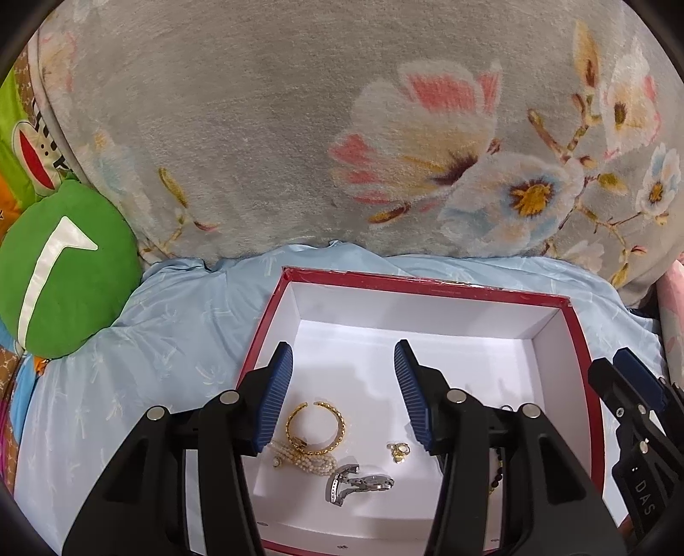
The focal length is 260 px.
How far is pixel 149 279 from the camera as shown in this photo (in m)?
0.386

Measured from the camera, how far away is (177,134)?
0.228 meters

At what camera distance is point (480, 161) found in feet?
0.808

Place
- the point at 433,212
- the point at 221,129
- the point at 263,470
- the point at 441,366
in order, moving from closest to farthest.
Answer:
the point at 263,470
the point at 221,129
the point at 441,366
the point at 433,212

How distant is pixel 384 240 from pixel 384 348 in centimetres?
15.2

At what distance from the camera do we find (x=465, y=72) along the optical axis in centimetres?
16.3

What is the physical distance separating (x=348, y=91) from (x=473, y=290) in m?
0.225

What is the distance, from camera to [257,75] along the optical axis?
184mm

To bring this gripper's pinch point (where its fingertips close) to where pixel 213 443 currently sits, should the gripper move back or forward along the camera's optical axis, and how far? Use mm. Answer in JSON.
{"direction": "back", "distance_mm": 75}

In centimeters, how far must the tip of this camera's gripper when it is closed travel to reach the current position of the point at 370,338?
17.9

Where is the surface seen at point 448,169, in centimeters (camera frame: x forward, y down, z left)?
(25.9, -12.1, -11.9)

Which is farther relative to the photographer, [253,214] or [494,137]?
[253,214]

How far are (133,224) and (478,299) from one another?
0.537 m

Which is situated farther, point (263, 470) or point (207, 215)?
point (207, 215)

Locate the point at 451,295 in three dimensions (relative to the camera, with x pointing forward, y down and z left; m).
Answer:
(0.247, 0.018, -0.110)

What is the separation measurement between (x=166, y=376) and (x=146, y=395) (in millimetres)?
42

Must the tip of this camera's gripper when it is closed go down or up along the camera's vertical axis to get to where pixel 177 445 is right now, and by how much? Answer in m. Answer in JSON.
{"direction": "down", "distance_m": 0.019}

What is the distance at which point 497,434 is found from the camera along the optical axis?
0.199 feet

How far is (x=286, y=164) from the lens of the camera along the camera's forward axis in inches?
10.69

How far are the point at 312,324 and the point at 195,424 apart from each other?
251mm

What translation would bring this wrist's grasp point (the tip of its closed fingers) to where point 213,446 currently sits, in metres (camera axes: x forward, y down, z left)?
(-0.076, 0.011, 0.035)

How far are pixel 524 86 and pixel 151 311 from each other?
0.563 meters

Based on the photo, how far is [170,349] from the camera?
11.44 inches

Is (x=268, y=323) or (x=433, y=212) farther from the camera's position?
(x=433, y=212)

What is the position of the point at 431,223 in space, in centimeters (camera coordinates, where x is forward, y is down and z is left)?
(33.5, -7.3, -12.0)

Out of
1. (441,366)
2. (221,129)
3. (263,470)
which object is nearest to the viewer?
(263,470)

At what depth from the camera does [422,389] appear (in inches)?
3.18
